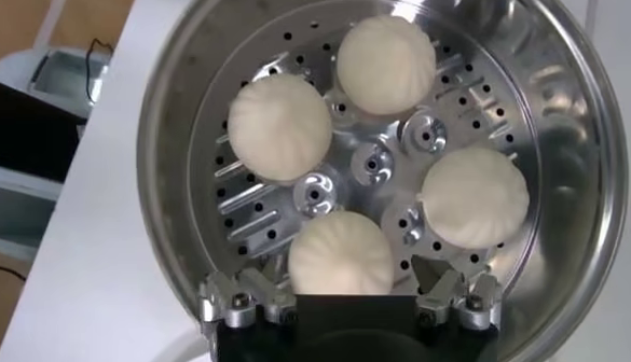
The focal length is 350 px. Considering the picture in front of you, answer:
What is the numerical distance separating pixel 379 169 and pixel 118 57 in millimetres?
367

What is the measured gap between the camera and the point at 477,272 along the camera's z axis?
27.0 centimetres

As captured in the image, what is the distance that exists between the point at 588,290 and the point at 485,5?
0.677 feet

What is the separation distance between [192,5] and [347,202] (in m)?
0.169

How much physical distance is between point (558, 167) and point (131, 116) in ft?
1.461

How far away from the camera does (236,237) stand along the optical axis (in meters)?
0.267

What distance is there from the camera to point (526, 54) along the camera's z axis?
0.257m

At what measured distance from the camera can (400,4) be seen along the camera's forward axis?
0.291m

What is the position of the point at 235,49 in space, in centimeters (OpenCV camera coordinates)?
(-6.1, -10.2, 27.4)

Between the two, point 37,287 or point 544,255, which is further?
point 37,287

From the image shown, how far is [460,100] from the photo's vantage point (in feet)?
0.939

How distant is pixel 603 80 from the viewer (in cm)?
21.1

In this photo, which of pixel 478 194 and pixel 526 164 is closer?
pixel 478 194

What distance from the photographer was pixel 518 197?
235 mm

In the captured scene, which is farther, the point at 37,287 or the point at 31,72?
the point at 31,72

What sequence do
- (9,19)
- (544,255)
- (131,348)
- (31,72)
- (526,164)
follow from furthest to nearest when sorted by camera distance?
(9,19)
(31,72)
(131,348)
(526,164)
(544,255)

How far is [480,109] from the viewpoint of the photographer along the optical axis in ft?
0.935

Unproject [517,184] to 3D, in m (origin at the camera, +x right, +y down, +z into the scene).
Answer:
(0.138, 0.003, 0.236)

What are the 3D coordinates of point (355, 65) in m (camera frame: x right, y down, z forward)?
(0.029, -0.085, 0.256)

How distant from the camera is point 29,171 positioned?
82.6 centimetres

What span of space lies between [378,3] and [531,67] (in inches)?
5.20

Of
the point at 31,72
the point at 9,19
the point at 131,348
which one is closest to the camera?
the point at 131,348

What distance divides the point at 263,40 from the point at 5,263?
126.0cm
